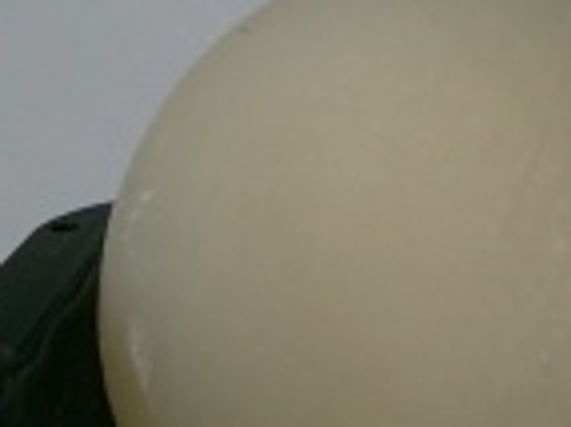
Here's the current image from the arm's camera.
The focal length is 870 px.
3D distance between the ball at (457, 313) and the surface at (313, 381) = 1.2 cm
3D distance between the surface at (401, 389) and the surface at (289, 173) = 1.9 cm
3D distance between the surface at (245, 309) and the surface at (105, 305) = 1.5 cm
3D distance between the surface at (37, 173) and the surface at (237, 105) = 13.2 cm
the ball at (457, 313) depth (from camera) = 6.6 cm
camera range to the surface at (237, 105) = 7.4 cm
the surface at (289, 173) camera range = 7.0 cm
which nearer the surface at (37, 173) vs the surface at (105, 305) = the surface at (105, 305)
